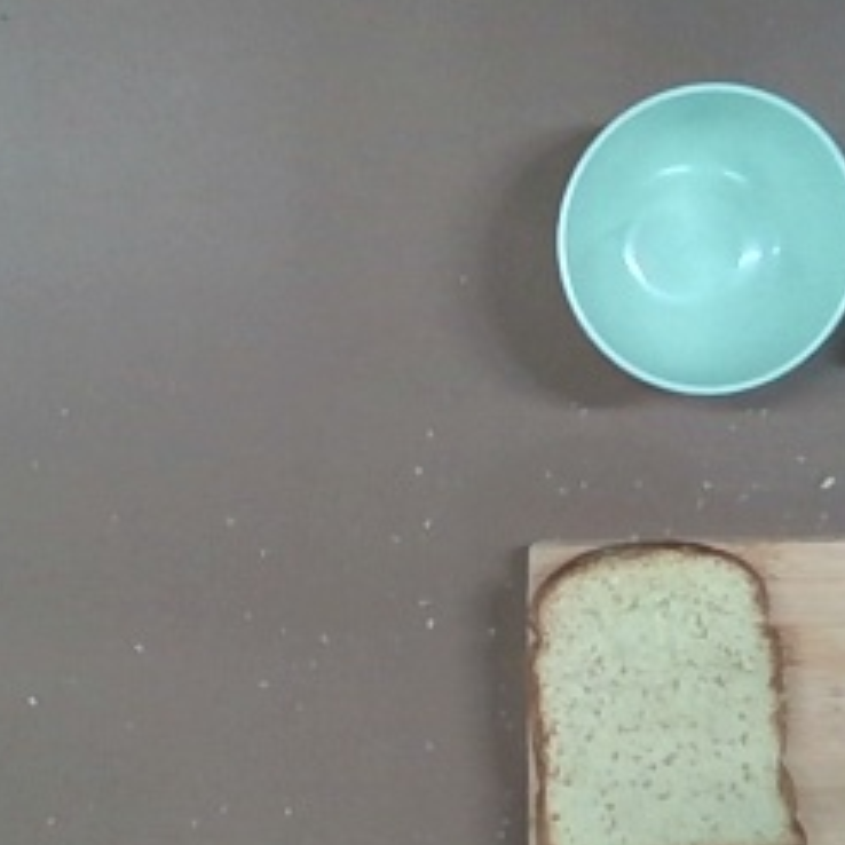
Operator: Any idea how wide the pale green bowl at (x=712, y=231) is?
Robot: Side to side, the width of the pale green bowl at (x=712, y=231) is about 0.118 metres.
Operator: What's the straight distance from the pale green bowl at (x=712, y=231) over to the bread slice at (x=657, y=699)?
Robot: The pale green bowl at (x=712, y=231) and the bread slice at (x=657, y=699) sit about 0.197 metres from each other.
